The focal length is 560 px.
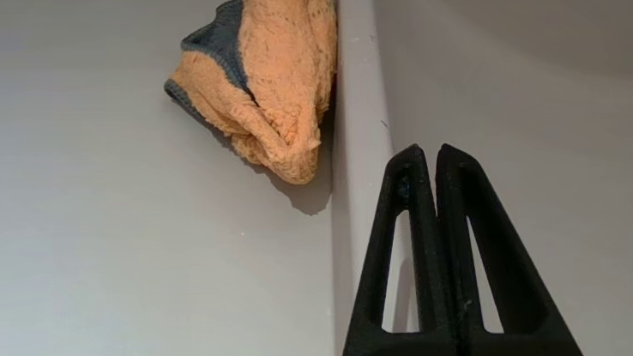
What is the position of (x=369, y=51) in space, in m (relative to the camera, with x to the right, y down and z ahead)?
(0.021, -0.049, 0.214)

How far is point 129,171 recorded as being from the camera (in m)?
0.27

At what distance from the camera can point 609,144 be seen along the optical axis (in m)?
0.30

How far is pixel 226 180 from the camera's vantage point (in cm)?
26.6

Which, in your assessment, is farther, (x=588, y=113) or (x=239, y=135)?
(x=588, y=113)

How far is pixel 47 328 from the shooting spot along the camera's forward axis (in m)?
0.22

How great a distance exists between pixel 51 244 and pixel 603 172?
269mm

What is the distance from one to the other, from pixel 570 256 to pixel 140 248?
192 millimetres

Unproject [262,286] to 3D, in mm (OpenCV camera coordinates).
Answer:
(-21, 43, 225)

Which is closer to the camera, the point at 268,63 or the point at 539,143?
the point at 268,63

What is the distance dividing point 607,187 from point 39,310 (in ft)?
0.88

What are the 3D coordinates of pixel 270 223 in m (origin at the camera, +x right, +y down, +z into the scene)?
(-0.019, 0.020, 0.247)

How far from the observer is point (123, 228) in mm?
250

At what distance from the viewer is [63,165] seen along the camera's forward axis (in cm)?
27.7

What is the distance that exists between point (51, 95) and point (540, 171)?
0.27m

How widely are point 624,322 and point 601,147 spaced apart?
116 millimetres

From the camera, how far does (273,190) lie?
0.26 metres

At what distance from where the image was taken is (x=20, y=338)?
21.6 centimetres

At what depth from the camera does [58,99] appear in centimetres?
31.2

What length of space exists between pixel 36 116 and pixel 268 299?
0.553 feet

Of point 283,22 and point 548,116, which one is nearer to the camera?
point 283,22
